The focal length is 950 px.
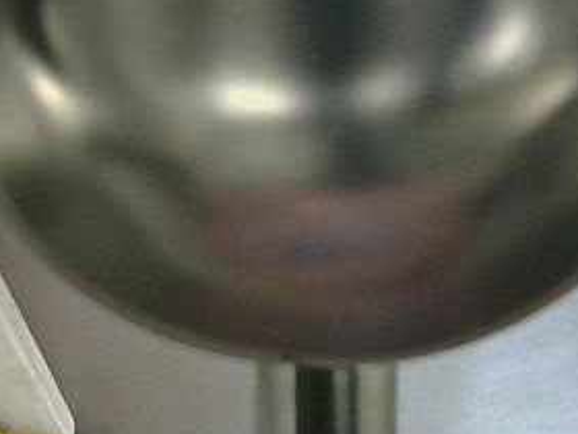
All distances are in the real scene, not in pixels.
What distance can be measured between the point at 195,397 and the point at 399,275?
432 mm

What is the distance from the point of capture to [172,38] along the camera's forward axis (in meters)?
0.121

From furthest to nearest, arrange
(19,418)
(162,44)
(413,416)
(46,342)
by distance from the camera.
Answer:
(413,416), (19,418), (46,342), (162,44)

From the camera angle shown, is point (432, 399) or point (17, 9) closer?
point (17, 9)

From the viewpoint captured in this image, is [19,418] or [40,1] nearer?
[40,1]

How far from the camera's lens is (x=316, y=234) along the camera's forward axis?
124mm

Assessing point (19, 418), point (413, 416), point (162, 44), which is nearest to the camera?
point (162, 44)

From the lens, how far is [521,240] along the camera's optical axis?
13.3 centimetres

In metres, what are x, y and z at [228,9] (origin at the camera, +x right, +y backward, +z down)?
(-0.008, -0.120, -0.026)

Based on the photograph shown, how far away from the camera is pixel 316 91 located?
0.121m

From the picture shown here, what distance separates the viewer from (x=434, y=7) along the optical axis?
0.123m

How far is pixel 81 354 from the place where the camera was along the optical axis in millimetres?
502

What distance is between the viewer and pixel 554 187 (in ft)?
0.438

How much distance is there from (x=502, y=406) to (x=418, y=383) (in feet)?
0.192

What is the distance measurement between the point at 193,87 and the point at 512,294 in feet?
0.175

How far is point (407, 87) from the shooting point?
0.123 meters

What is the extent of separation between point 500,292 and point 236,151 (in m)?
0.042

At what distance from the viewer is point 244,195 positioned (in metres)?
0.123

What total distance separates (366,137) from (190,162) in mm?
23

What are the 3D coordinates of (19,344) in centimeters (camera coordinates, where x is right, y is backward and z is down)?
(-13.3, -46.6, 6.3)

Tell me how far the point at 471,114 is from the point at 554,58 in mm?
15

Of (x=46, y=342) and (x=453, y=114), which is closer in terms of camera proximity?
(x=453, y=114)

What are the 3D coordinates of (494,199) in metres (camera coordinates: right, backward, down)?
(0.027, -0.129, -0.002)
